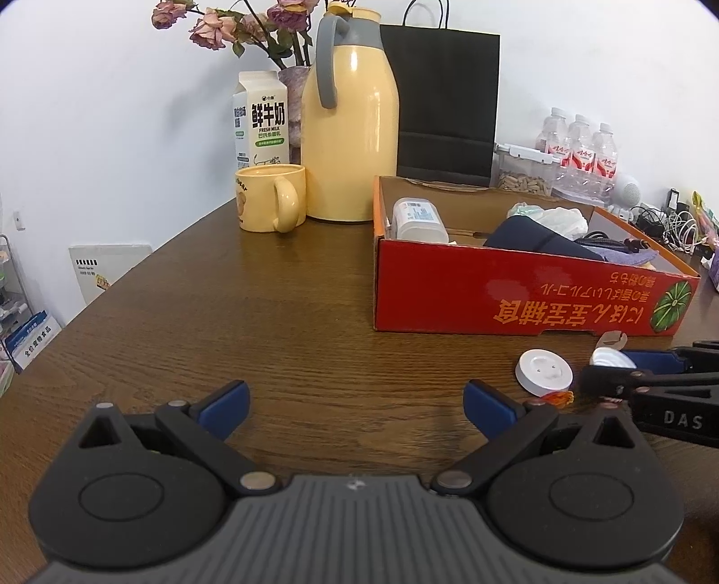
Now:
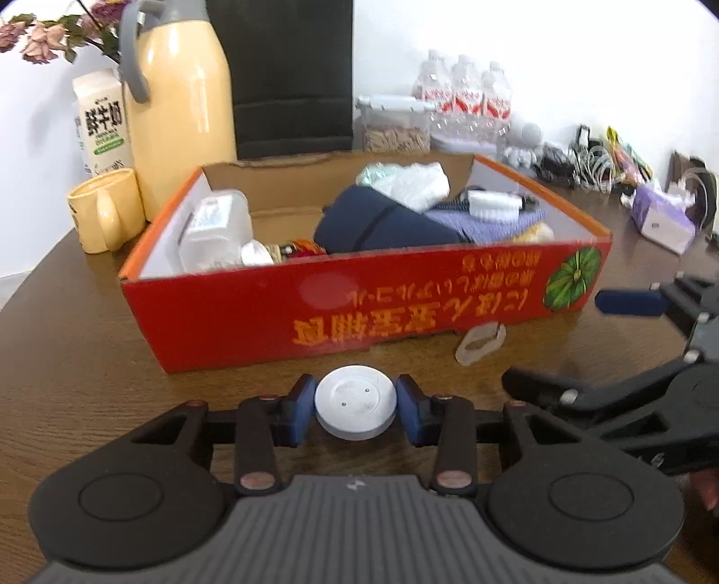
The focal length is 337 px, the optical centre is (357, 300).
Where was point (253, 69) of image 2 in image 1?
[410, 102]
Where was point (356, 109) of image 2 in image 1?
[495, 154]
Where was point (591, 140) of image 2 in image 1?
[679, 204]
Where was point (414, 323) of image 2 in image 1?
[573, 318]
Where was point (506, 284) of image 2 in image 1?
[631, 299]
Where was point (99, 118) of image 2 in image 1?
[264, 114]
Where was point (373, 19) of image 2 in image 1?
[506, 73]
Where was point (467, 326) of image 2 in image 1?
[601, 330]
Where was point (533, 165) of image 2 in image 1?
[630, 223]
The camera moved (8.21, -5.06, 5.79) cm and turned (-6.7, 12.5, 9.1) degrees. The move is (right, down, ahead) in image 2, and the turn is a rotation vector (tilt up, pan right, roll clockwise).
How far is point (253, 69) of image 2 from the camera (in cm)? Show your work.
Same point in image 1: (410, 102)
Lens distortion: too large to triangulate
Estimated depth ≈ 39.3 cm
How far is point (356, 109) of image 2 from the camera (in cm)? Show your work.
Same point in image 1: (495, 154)
Lens distortion: too large to triangulate
Estimated depth ≈ 46.8 cm
